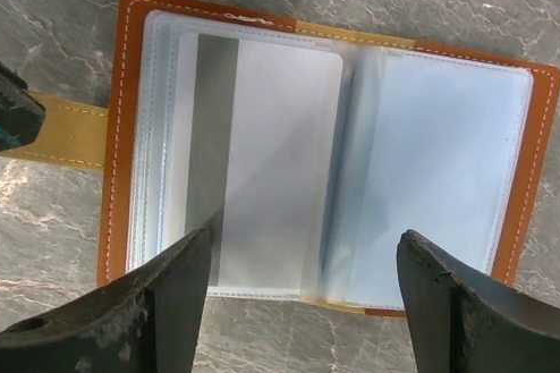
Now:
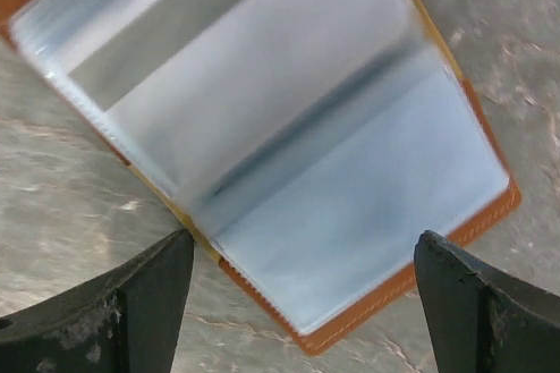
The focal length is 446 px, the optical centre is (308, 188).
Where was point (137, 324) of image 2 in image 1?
on the gripper
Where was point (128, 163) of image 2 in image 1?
moved
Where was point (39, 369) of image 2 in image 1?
on the gripper
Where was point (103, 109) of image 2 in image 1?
moved
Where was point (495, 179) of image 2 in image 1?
moved
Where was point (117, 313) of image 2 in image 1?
on the gripper
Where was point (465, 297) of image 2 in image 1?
on the gripper
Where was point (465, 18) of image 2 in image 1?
out of view
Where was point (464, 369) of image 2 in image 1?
on the gripper
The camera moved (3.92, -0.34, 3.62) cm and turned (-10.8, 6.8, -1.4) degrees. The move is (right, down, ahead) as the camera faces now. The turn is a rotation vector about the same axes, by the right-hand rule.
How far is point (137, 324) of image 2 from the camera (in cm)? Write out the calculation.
Match in image 1: it moves with the camera, so can't triangulate
Depth by eye ≈ 10.1 cm
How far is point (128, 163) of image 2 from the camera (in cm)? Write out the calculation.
Match in image 1: it moved, so can't triangulate
Depth by eye ≈ 13.8 cm
